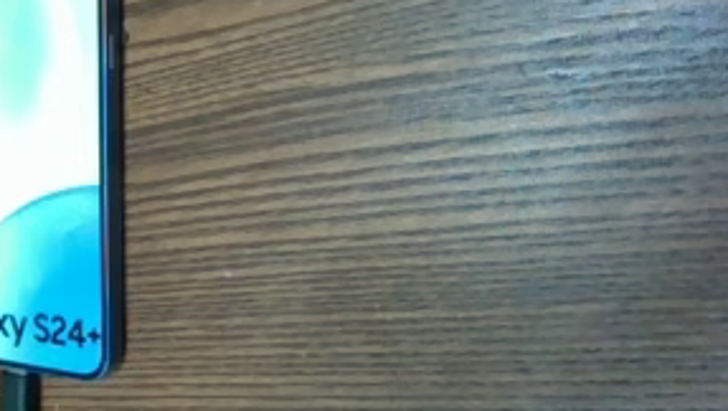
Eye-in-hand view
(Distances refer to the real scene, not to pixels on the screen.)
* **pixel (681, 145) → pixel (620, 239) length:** 2 cm
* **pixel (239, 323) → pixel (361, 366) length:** 4 cm
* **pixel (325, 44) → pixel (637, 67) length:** 7 cm
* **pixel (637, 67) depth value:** 19 cm
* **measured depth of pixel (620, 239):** 20 cm
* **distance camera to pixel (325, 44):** 21 cm
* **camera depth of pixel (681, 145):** 19 cm
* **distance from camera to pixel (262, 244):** 22 cm
